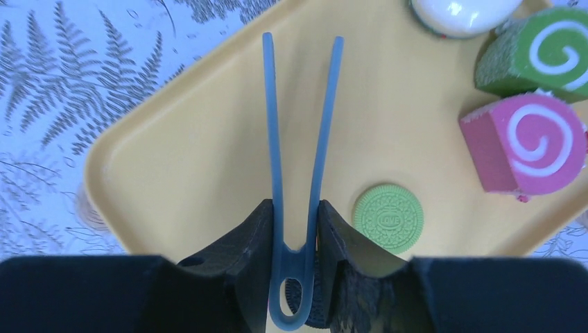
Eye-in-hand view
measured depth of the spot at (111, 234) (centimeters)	19.7
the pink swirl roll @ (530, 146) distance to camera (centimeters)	16.3
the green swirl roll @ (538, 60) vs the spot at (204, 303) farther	green swirl roll @ (538, 60)
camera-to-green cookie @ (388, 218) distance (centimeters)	18.7
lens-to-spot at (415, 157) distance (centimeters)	19.7
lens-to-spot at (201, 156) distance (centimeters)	19.6
